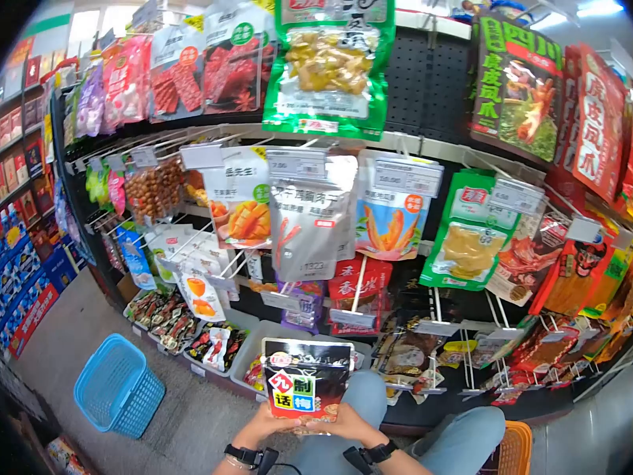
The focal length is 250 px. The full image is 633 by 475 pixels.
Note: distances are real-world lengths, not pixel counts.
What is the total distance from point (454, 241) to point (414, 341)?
25.3 centimetres

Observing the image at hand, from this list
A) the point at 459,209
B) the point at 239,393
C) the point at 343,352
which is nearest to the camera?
the point at 459,209

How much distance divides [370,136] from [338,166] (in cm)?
7.0

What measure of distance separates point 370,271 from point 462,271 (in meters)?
0.229

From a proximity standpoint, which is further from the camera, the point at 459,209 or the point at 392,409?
the point at 392,409

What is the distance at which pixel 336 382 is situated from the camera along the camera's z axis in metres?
0.365

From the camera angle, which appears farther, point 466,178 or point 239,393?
point 239,393

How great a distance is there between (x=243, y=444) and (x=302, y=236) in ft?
1.371

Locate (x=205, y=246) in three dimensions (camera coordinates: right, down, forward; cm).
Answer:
(-33.3, 2.8, 68.3)

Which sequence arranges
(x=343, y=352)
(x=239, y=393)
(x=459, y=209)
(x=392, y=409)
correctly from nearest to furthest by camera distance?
(x=459, y=209)
(x=343, y=352)
(x=392, y=409)
(x=239, y=393)

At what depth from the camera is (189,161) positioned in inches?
13.54

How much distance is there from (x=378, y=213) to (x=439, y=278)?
180 mm

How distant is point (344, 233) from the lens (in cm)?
41.4

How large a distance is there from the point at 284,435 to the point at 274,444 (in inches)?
2.48

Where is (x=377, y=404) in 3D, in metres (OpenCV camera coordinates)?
(0.141, 0.404, 0.475)

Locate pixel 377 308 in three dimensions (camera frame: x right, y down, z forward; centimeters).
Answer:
(16.7, 19.4, 63.8)

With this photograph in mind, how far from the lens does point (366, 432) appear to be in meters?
0.330

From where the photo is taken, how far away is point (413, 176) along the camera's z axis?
26.7 cm

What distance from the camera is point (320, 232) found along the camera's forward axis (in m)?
0.373

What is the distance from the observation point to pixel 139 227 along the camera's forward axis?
548 millimetres

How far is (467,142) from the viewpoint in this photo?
45.3 centimetres

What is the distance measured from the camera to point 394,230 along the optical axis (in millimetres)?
487
